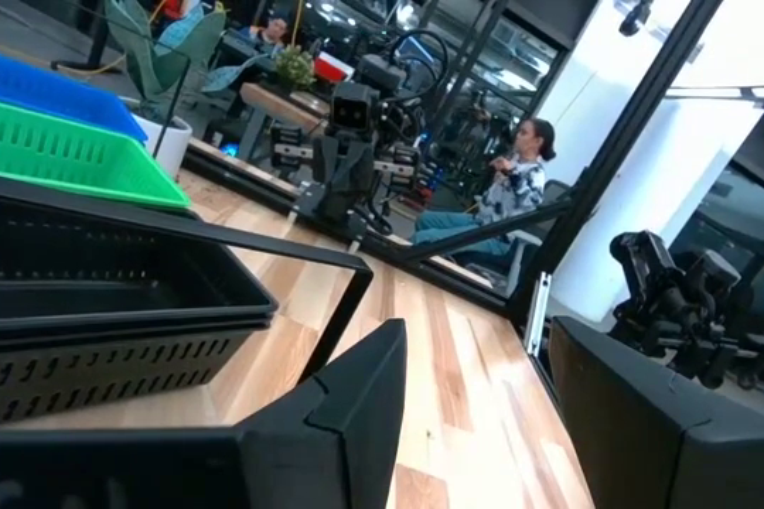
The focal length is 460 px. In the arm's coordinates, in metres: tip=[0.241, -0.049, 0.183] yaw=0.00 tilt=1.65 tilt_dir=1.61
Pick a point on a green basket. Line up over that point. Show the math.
Green basket: at (61, 154)
Going straight down, the gripper lands: below the image
Gap right in the image ≈ -0.264 m
Gap up in the image ≈ 0.238 m
Image right, in the arm's axes = (cos(yaw), sin(yaw)) = (cos(0.00), sin(0.00)) = (1.000, 0.000)
Image up, in the arm's axes = (-sin(yaw), cos(yaw)) = (0.000, 1.000)
Move = gap right * image right + gap up * image up = -0.264 * (1.000, 0.000) + 0.238 * (0.000, 1.000) = (-0.264, 0.238) m
New position = tip + move = (0.241, -0.049) + (-0.264, 0.238) = (-0.023, 0.189) m
Distance to move = sqrt((-0.264)^2 + 0.238^2) = 0.355 m
Lined up before the move (within 0.02 m)? 0.355 >= 0.02, so no
